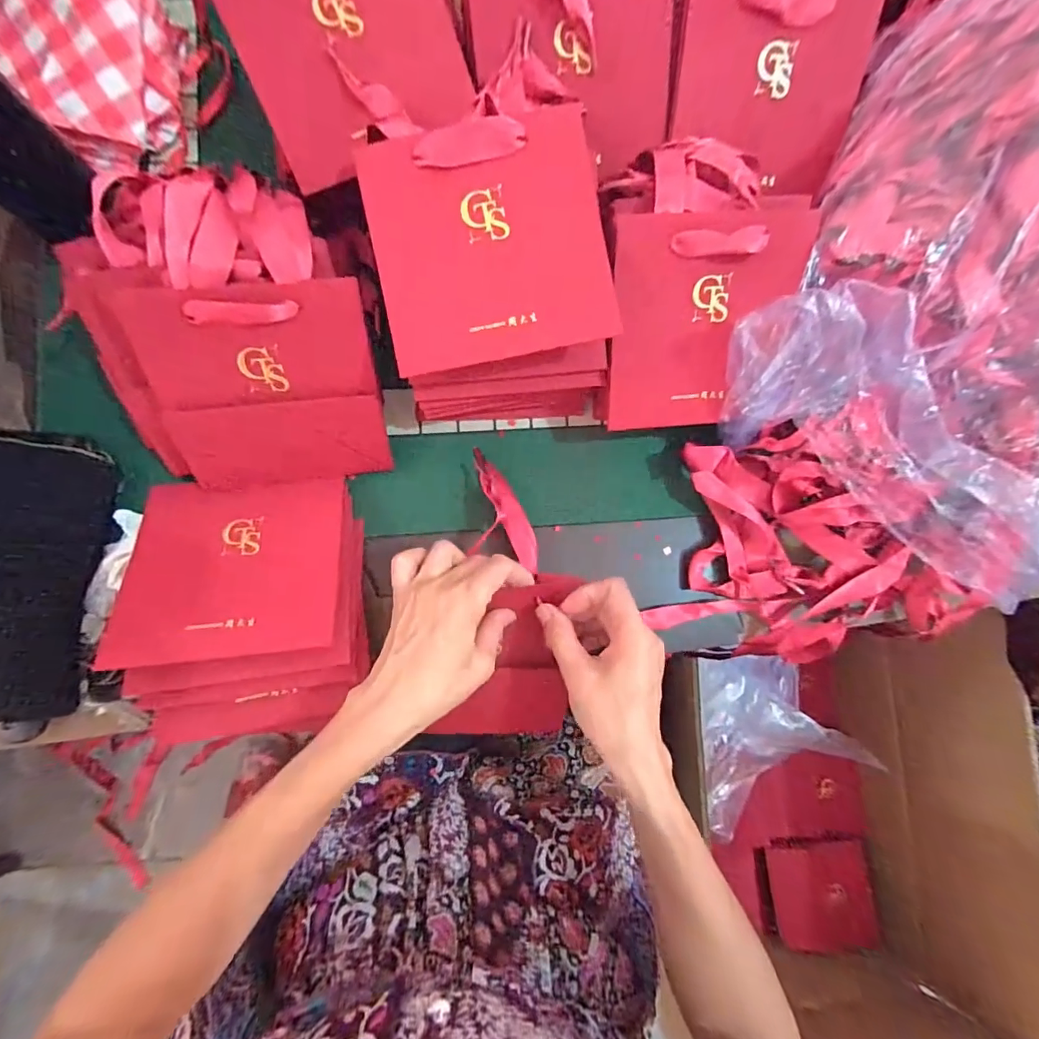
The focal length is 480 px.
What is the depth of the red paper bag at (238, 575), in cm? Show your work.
Edge pixels: (95, 665), (344, 484)
Actual size ≈ 21.4 cm
Size in the image = √((344 - 95)² + (665 - 484)²) = 308 px
Depth = focal length × actual size / size in the image = 480 × 21.4 / 308 = 33.4 cm
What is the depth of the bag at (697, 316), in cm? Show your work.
Edge pixels: (714, 211), (714, 423)
Actual size ≈ 15.0 cm
Size in the image = 423 - 211 = 212 px
Depth = focal length × actual size / size in the image = 480 × 15.0 / 212 = 34.0 cm
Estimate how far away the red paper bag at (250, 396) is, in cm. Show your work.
Edge pixels: (110, 296), (392, 467)
Actual size ≈ 22.6 cm
Size in the image = √((392 - 110)² + (467 - 296)²) = 330 px
Depth = focal length × actual size / size in the image = 480 × 22.6 / 330 = 32.9 cm
